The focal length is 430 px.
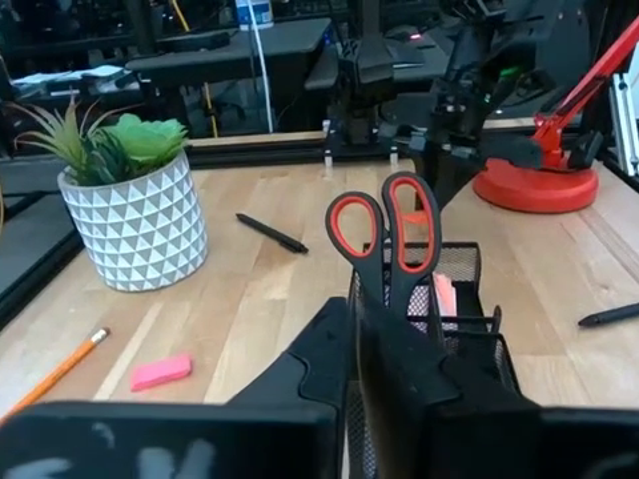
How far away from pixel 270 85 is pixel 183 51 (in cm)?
26.5

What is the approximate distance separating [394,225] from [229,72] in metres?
0.842

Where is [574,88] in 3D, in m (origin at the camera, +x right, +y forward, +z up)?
(0.317, 0.545, 0.188)

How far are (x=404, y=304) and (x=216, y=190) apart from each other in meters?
0.470

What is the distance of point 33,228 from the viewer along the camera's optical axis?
240.3 cm

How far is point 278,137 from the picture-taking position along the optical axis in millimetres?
834

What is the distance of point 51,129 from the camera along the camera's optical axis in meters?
0.405

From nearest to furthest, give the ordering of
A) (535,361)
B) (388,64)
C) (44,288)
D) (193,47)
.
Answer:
(535,361) < (44,288) < (388,64) < (193,47)

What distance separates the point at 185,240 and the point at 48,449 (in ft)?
1.451

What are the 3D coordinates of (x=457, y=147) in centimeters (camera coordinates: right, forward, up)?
(14.4, 45.7, 9.7)

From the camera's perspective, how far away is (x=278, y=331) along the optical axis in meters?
0.392

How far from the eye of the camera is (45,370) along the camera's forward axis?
0.369m

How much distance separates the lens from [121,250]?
42.8 centimetres

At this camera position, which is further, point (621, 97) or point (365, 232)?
point (621, 97)

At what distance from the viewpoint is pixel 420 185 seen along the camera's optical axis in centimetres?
28.8

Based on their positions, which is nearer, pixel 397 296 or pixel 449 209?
pixel 397 296

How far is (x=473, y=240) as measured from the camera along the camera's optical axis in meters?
0.494

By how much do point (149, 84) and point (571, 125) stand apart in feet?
3.025

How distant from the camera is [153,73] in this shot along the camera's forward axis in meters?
1.018

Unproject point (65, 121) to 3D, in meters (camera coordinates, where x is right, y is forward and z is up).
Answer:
(-0.240, 0.397, 0.111)

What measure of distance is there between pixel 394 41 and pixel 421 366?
4.538ft

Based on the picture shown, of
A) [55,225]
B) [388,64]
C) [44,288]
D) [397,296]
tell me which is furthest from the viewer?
[55,225]

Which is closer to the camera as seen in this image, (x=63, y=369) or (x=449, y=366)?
(x=449, y=366)
